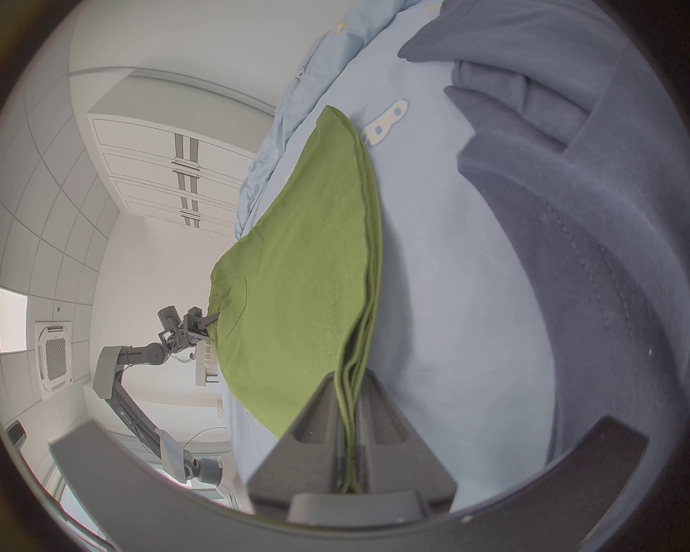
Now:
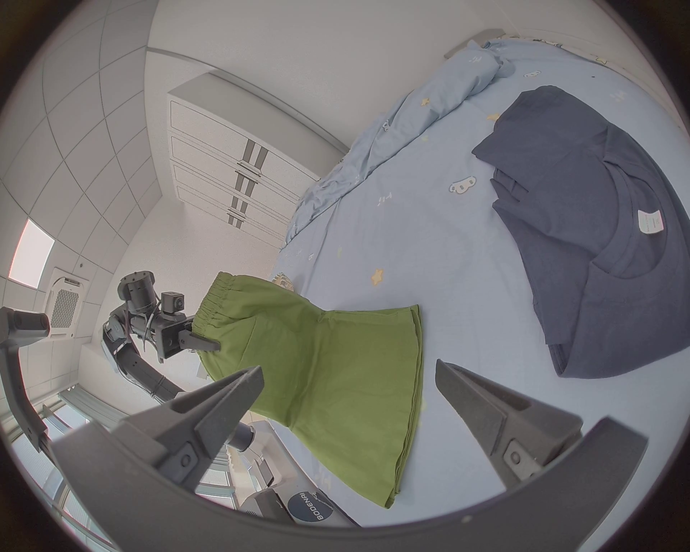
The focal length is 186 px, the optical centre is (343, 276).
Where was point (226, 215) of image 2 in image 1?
[181, 217]
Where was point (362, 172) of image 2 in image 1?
[279, 143]
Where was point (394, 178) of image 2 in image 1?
[303, 142]
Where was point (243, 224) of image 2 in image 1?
[200, 222]
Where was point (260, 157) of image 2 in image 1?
[192, 150]
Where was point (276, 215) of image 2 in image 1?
[229, 206]
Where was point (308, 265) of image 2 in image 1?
hidden
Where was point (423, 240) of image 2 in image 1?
hidden
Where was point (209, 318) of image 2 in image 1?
moved
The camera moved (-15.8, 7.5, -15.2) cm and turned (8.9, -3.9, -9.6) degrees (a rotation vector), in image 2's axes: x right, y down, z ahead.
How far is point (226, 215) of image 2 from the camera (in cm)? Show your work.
Same point in image 1: (181, 217)
Lens distortion: too large to triangulate
Depth: about 208.2 cm
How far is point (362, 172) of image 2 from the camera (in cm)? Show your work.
Same point in image 1: (279, 143)
Lens distortion: too large to triangulate
Depth: about 65.9 cm
